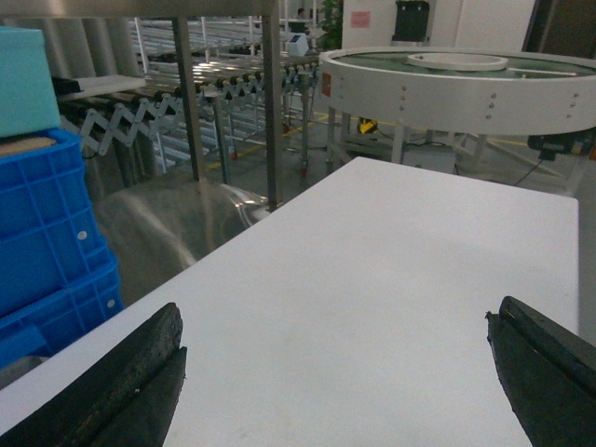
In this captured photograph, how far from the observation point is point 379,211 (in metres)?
0.719

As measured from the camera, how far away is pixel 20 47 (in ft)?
1.321

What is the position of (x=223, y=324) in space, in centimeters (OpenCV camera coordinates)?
(-10.0, 11.4, 45.7)

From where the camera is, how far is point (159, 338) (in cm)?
8.6

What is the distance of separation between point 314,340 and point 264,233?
26.1 cm

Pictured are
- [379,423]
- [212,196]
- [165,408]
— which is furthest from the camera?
[212,196]

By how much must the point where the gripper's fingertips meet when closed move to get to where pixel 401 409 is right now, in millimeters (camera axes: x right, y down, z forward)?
(83, 148, 258)

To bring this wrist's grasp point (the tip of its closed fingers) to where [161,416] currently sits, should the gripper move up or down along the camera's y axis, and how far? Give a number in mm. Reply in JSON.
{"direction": "down", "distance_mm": 22}

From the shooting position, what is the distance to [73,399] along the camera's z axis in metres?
0.067

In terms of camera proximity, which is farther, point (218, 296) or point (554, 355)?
point (218, 296)

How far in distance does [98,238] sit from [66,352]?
136 mm

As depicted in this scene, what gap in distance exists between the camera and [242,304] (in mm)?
491

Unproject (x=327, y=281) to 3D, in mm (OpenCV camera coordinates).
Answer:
(30, 71, 533)

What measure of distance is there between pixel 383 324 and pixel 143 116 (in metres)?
1.417

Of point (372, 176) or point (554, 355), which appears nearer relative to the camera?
point (554, 355)

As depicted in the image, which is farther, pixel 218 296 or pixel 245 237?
pixel 245 237

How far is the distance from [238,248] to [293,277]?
0.394 feet

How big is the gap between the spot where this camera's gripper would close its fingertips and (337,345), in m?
0.347

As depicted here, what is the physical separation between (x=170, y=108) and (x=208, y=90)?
9.33 inches

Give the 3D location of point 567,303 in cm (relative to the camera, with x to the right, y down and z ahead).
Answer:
(34.5, 9.5, 49.2)

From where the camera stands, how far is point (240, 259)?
1.905ft

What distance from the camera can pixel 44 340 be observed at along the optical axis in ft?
1.398

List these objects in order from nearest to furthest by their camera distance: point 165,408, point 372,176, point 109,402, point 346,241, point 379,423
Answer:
point 109,402 → point 165,408 → point 379,423 → point 346,241 → point 372,176

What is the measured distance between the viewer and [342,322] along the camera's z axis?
46.1cm

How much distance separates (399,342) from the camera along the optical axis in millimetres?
433

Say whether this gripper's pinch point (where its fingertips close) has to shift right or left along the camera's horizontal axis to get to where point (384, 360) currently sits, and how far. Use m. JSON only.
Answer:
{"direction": "right", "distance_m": 0.077}

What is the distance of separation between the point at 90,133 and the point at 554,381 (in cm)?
157.3
